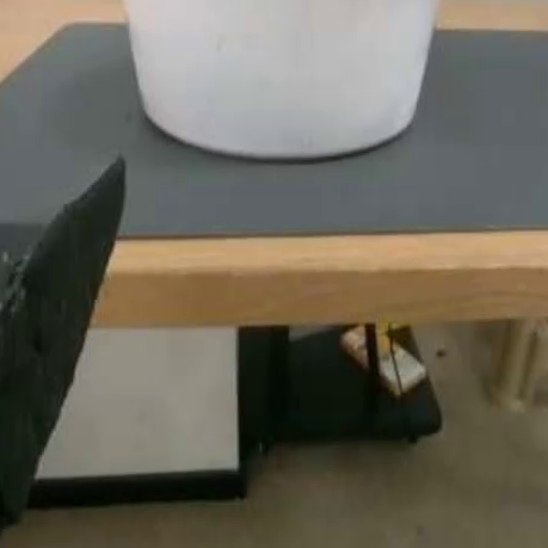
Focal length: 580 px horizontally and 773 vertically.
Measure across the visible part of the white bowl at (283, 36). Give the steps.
Real size ≈ 18.8 cm
Edges: (130, 36), (431, 36)
Size in pixels = 431 − 130 = 301 px
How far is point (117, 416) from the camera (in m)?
1.107
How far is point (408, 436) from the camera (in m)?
1.262
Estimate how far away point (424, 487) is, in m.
1.213
